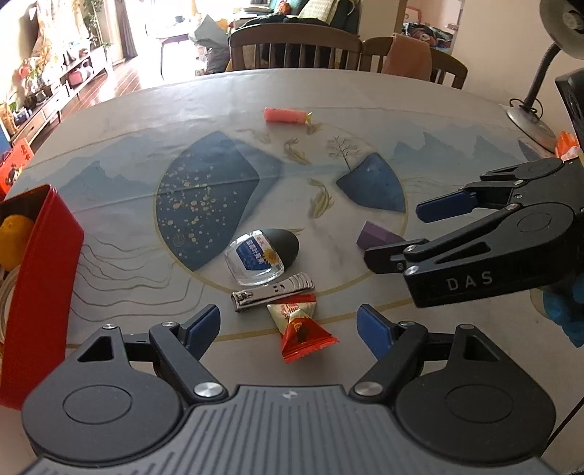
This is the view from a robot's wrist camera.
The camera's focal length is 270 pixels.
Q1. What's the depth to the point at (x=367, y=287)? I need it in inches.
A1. 7.4 in from the camera.

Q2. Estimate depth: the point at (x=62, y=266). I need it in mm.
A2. That's 164 mm.

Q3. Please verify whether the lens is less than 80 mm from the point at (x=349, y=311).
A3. no

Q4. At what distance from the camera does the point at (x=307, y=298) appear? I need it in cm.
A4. It's roughly 18.1 cm from the lens.

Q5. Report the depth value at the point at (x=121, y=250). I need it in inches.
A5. Estimated at 7.8 in.

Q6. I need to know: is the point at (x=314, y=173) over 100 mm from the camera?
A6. yes

